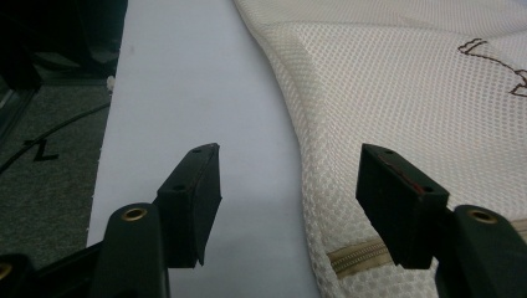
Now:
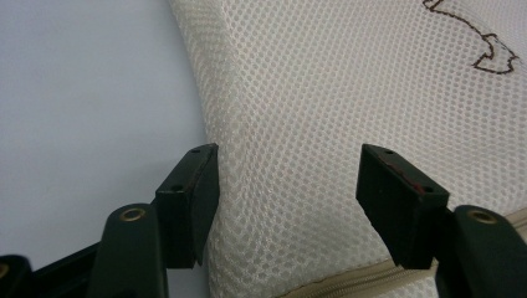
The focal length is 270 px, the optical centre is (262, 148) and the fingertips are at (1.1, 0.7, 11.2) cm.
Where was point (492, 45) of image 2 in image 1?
[525, 77]
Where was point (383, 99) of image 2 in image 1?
[433, 116]
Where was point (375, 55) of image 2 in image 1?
[424, 83]
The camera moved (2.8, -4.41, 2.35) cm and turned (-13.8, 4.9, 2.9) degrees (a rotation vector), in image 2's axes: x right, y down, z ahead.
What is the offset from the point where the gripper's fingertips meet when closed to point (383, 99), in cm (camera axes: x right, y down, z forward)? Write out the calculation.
Same point in image 1: (433, 116)
Lens distortion: small
Without the rotation = (433, 116) rotated by (13.8, -4.9, -2.9) degrees = (408, 42)
Parallax in y = 42 − 99 = -57 px
Pixels from centre = 42 − 148 = -106 px
Depth = (focal length × move down − pixels from centre × move ahead) ÷ parallax = (270 × (-4.41) − (-106) × 2.35) ÷ (-57) = (-1190.7 − (-249.1)) ÷ (-57) = -941.6 ÷ (-57) = 16.5 cm
Right of the camera = (x − centre x) × depth ÷ focal length = (383 − 262) × 16.5 ÷ 270 = 7.4 cm
Down from the camera = (y − centre y) × depth ÷ focal length = (99 − 148) × 16.5 ÷ 270 = -3.0 cm
From the fingertips = (right, down, depth) − fingertips = (7.4, -3.0, 16.5) − (1.1, 0.7, 11.2) = (6.3, -3.7, 5.3) cm
Between the fingers? no
